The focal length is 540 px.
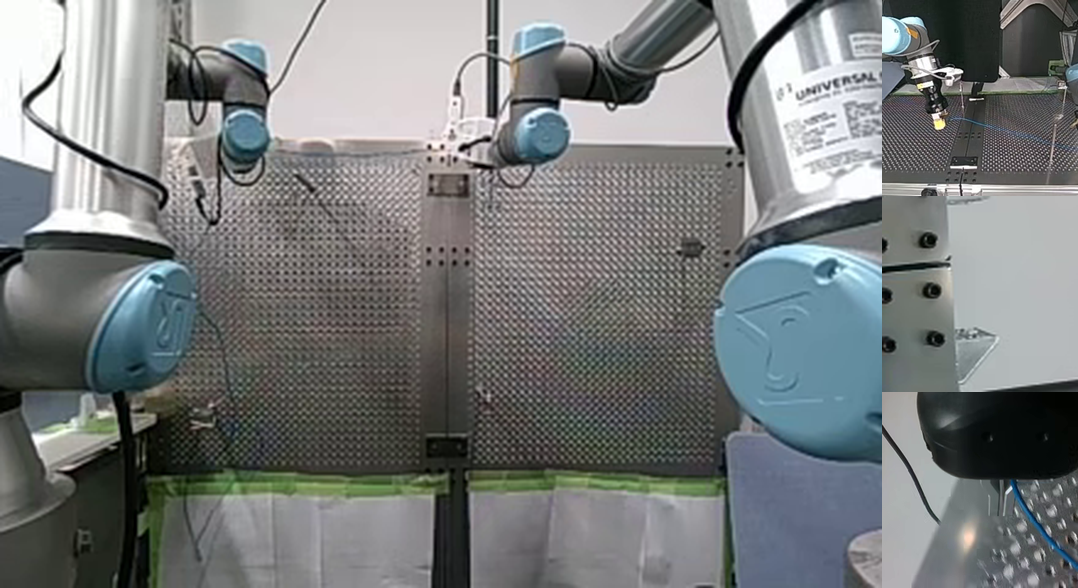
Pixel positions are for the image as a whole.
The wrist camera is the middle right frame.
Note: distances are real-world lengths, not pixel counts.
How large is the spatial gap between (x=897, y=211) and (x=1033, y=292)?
0.114 metres

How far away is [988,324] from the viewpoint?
37.9 cm

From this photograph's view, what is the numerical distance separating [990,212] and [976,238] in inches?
0.70

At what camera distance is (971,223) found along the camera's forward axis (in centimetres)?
36.2

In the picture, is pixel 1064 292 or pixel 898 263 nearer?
pixel 898 263

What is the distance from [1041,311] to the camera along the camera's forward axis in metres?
0.388

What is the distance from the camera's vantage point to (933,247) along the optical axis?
0.330m

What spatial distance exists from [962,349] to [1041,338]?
6.3 cm

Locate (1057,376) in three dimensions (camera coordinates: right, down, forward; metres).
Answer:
(0.055, 0.060, 0.402)

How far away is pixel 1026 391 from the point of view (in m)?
0.394

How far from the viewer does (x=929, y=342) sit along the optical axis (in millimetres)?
331

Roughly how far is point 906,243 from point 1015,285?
0.089 metres

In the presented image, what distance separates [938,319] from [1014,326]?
70 mm

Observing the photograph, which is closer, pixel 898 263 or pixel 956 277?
pixel 898 263

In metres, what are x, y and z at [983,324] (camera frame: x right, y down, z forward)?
(0.003, 0.021, 0.377)

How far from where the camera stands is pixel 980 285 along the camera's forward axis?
37.2 centimetres

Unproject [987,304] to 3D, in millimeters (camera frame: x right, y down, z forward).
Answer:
(5, 7, 376)

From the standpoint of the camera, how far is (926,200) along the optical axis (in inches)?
12.91

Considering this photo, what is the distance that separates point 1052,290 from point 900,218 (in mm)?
121

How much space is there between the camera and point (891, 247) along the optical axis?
324 millimetres
